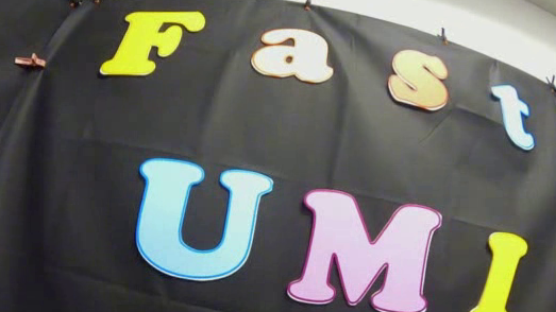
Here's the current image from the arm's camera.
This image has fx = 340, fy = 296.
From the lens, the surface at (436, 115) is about 0.978 m away.
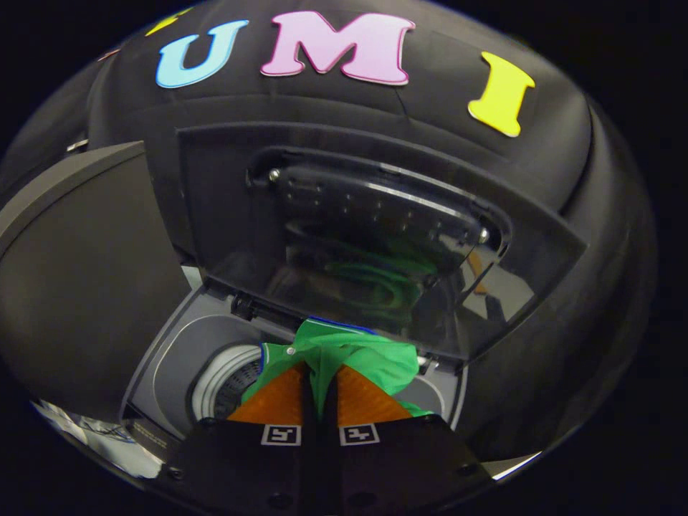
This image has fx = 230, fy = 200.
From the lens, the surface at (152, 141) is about 0.523 m away.
